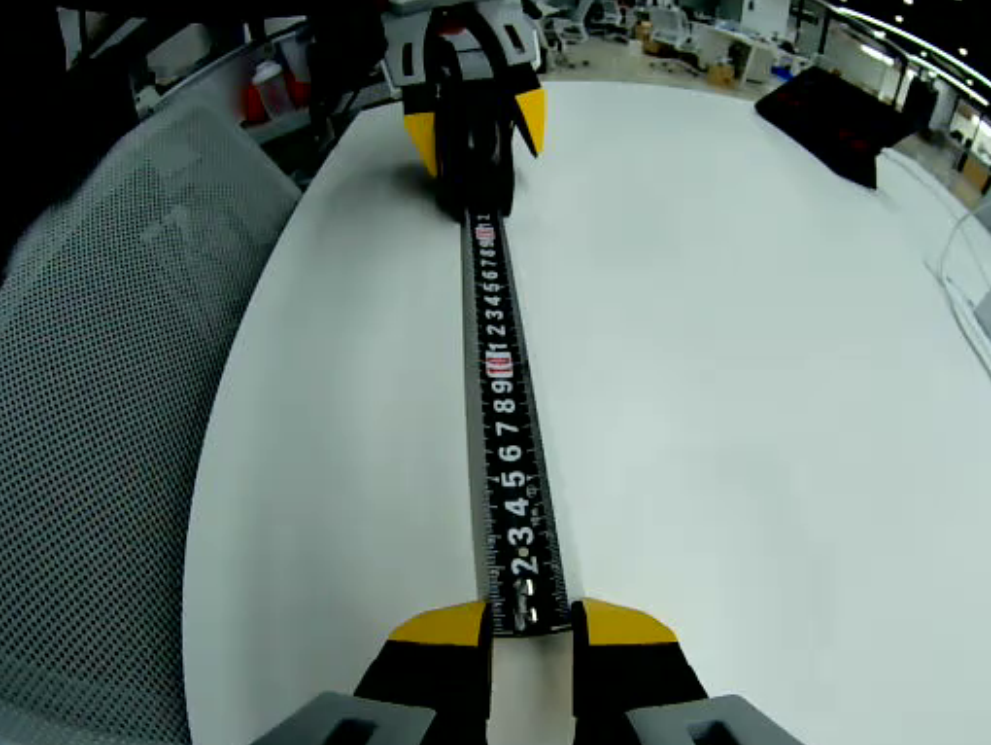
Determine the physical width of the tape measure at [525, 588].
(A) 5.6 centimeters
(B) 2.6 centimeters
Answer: (B) 2.6 centimeters
